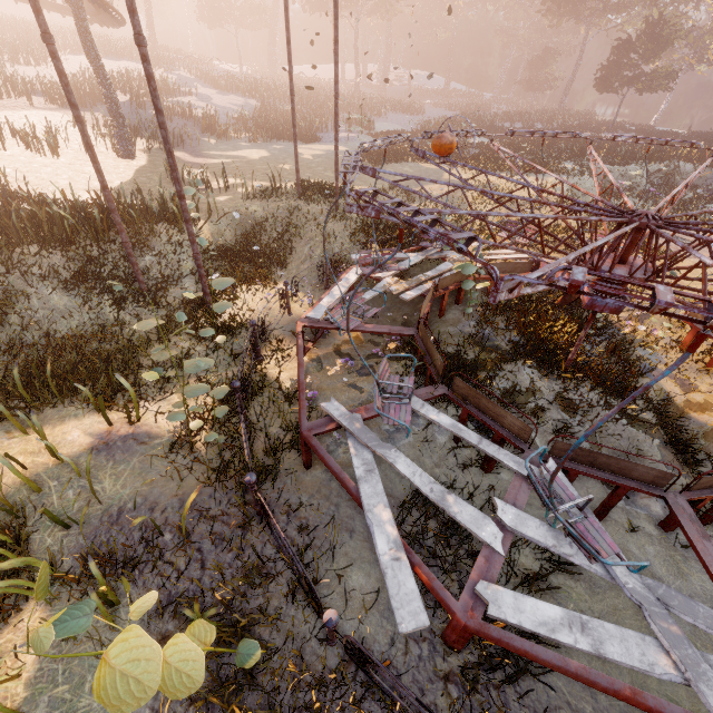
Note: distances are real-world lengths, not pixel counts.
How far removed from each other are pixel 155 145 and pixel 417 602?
26254 mm

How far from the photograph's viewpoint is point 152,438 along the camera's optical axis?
21.9 ft

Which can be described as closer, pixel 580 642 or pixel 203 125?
pixel 580 642

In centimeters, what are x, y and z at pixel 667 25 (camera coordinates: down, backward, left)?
(-2926, -3147, -2749)

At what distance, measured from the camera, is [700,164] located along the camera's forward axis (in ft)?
79.0

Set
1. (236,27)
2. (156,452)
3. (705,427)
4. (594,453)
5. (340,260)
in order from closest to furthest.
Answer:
1. (594,453)
2. (156,452)
3. (705,427)
4. (340,260)
5. (236,27)

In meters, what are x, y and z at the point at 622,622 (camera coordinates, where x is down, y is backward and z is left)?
(3.57, -4.79, -3.57)

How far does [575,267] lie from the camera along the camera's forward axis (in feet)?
8.35

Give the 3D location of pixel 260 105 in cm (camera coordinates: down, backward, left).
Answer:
(-2389, -3391, 917)

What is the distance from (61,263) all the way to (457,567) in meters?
12.0

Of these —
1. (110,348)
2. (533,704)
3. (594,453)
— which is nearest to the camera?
(533,704)

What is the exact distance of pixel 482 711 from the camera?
3814 millimetres

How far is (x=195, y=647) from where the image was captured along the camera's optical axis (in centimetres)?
287

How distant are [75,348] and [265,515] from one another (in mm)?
7232

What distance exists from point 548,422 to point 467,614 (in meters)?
4.18

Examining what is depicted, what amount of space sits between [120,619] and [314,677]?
2516mm

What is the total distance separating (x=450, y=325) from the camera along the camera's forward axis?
963cm

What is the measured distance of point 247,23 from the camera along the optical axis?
5153cm

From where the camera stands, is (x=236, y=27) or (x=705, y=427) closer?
(x=705, y=427)

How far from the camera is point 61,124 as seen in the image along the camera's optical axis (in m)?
19.3

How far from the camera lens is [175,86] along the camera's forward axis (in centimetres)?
3083

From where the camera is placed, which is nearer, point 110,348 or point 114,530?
point 114,530

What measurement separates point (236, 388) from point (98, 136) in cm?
2158
